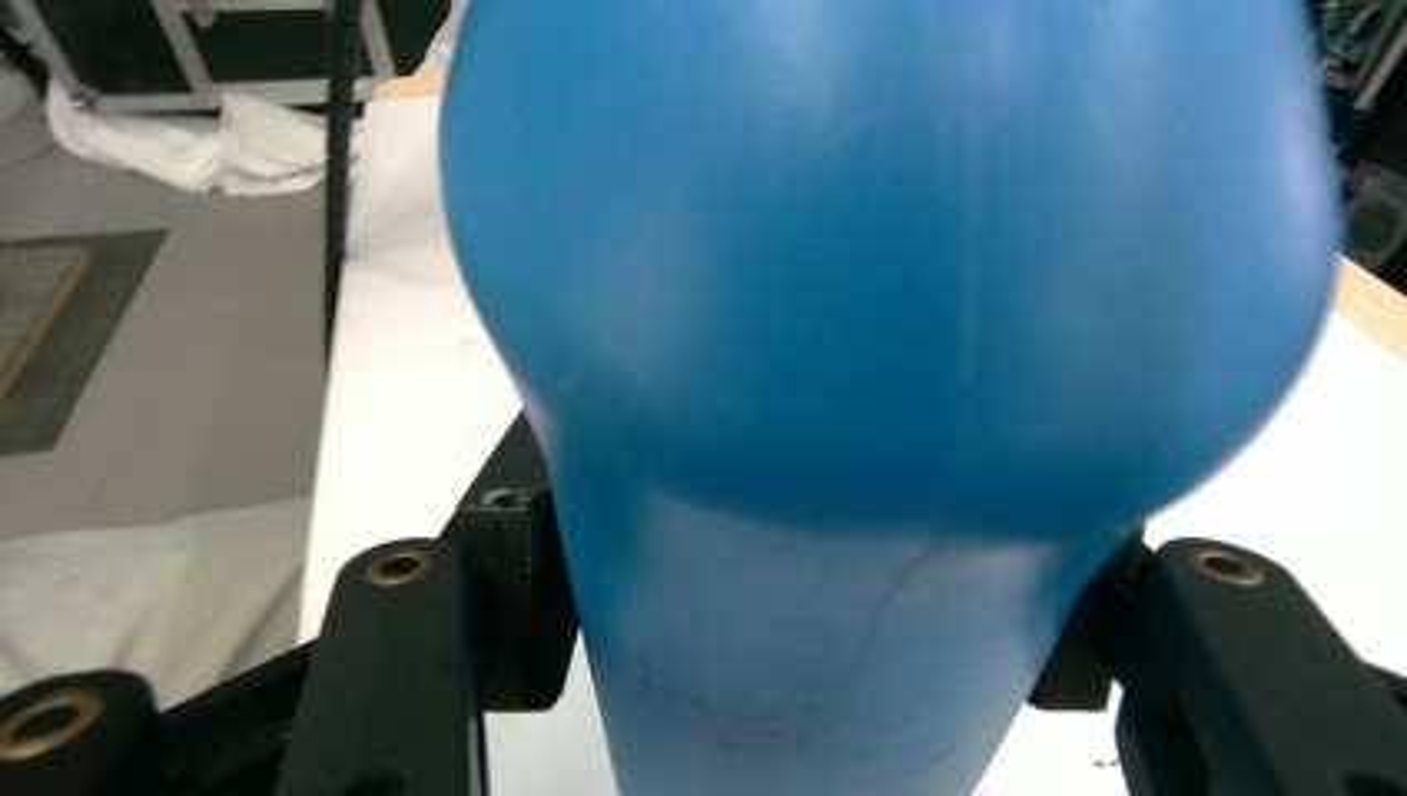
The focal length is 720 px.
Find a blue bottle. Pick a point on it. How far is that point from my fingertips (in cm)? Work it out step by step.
Where the fingertips would meet: at (758, 439), depth ≈ 11.2 cm
Blue bottle: at (897, 250), depth ≈ 4.2 cm
Ahead = object depth - fingertip depth = 4.2 - 11.2 = -7.0 cm
Right of the fingertips ≈ 0.3 cm
Down from the fingertips ≈ -1.5 cm
Straight-line distance = √(ahead² + right² + down²) = √((-7.0)² + 0.3² + (-1.5)²) = 7.2 cm
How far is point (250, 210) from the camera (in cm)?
162.7
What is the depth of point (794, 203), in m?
0.042
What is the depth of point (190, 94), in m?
1.710
